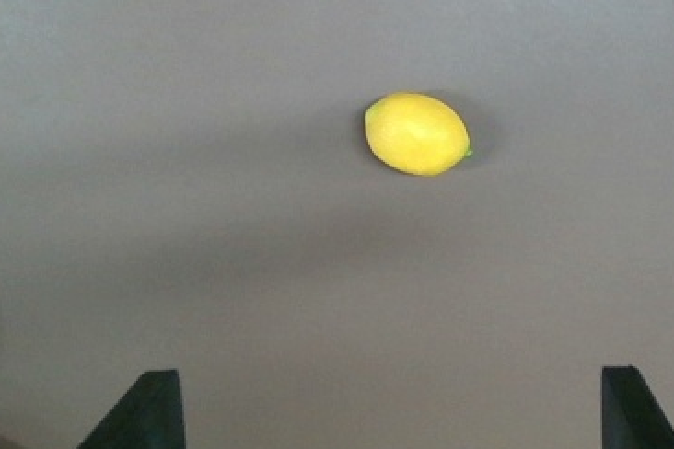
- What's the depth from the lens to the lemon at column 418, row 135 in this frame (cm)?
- 55.5 cm.
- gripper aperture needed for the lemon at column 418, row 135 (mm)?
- 80 mm.
